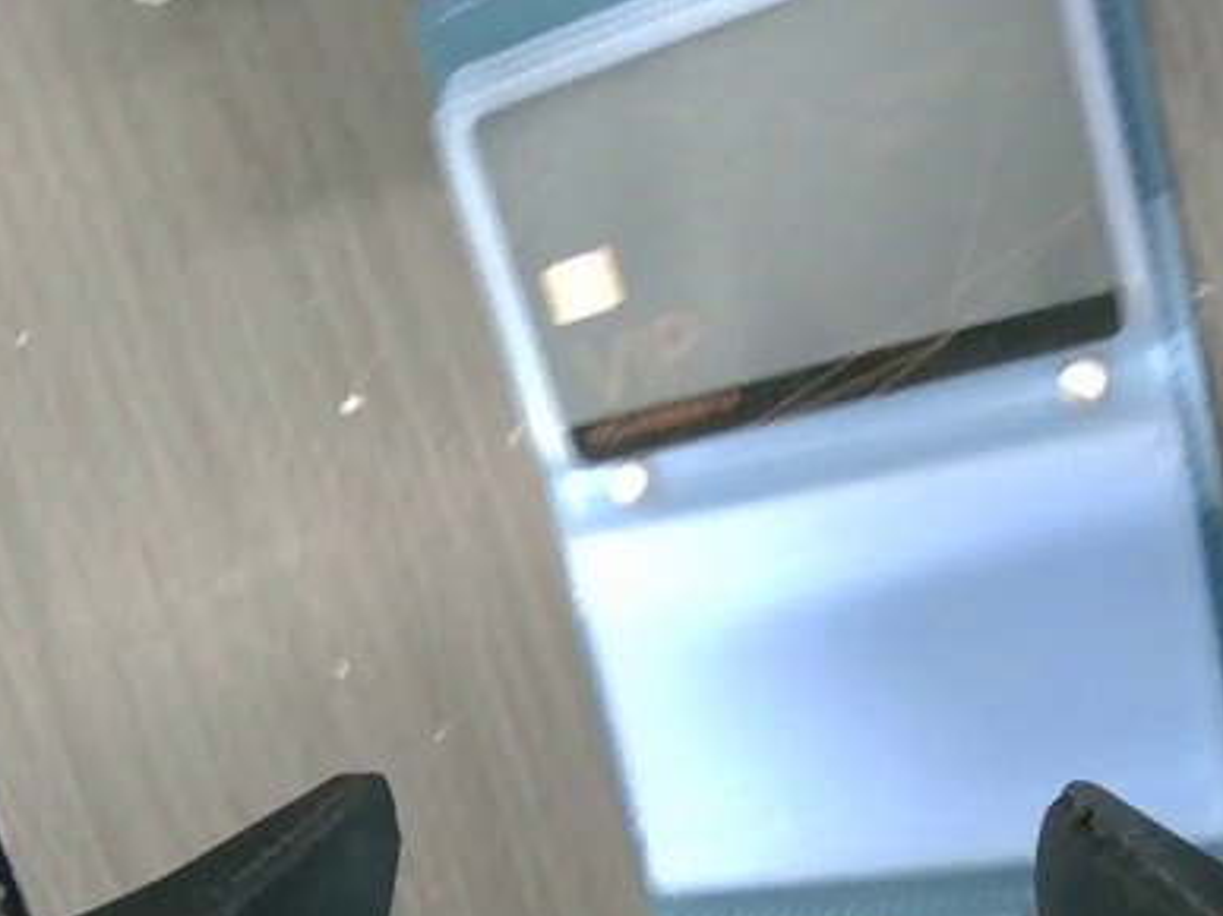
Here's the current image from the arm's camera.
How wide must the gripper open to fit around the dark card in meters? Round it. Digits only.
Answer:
0.05
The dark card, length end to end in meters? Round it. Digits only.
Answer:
0.08
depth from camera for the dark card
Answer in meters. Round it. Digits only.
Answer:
0.19
